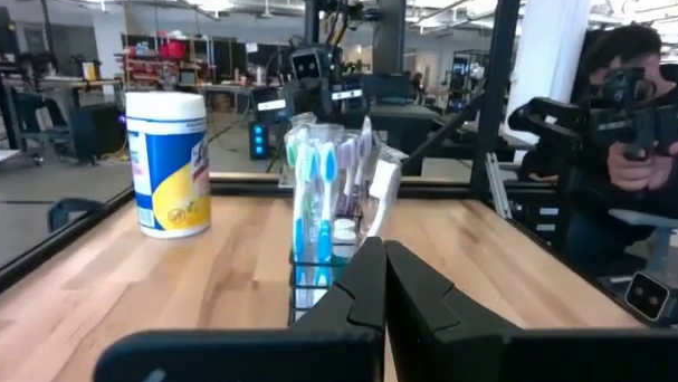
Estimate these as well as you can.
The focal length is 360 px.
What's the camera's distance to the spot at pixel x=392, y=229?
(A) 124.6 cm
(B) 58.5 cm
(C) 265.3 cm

B

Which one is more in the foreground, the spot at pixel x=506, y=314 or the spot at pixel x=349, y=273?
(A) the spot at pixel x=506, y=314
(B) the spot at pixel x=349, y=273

B

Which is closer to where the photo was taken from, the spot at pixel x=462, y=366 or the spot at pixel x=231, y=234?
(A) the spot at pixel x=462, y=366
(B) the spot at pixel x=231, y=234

A

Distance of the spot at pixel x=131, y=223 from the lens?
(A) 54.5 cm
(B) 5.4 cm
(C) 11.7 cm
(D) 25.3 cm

A

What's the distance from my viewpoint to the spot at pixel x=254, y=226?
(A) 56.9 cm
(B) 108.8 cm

A

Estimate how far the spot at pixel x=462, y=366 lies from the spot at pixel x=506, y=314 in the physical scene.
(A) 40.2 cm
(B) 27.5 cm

A

